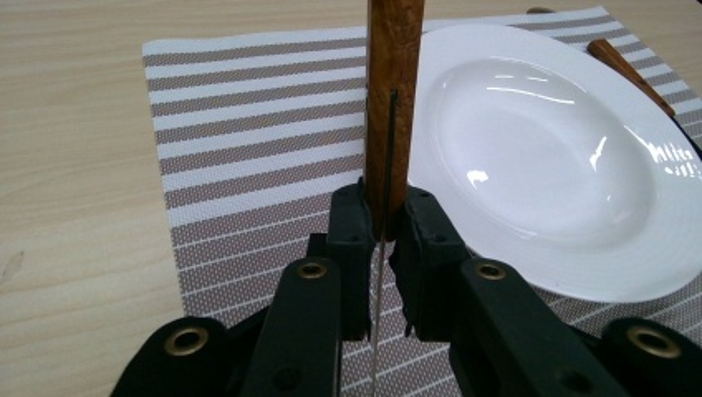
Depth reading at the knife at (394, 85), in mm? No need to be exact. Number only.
79
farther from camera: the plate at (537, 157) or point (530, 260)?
plate at (537, 157)
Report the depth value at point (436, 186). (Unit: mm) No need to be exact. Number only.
193
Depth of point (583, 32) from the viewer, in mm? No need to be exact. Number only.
354
